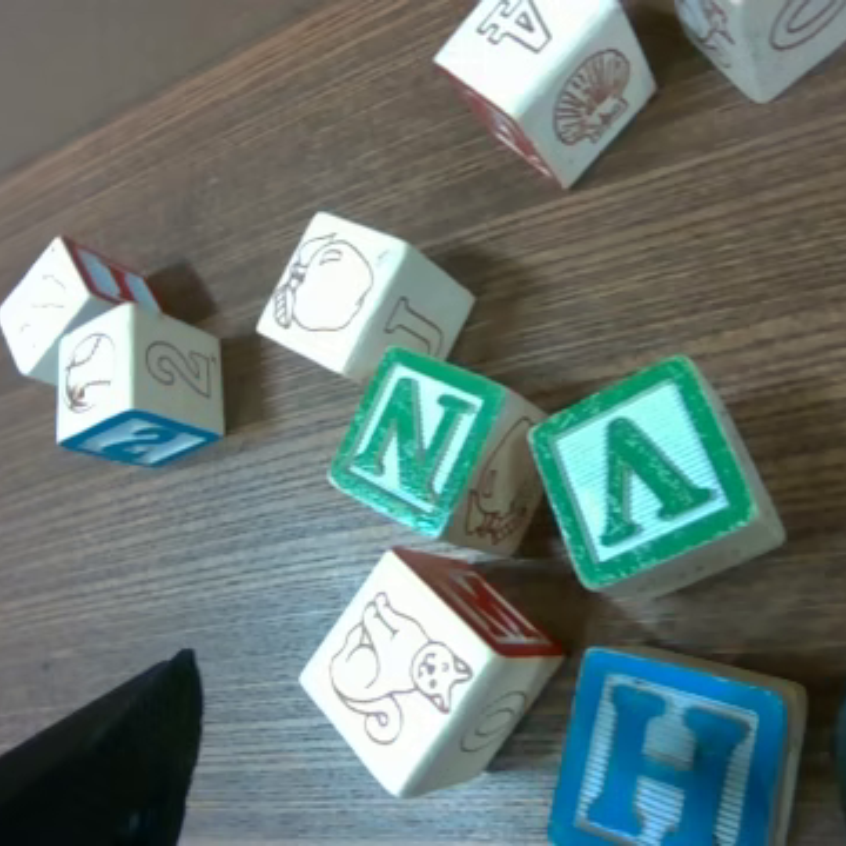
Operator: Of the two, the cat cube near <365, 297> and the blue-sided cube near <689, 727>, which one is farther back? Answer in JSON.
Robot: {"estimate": "cat cube"}
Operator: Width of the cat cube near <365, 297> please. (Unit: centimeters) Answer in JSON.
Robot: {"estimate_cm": 4.0}
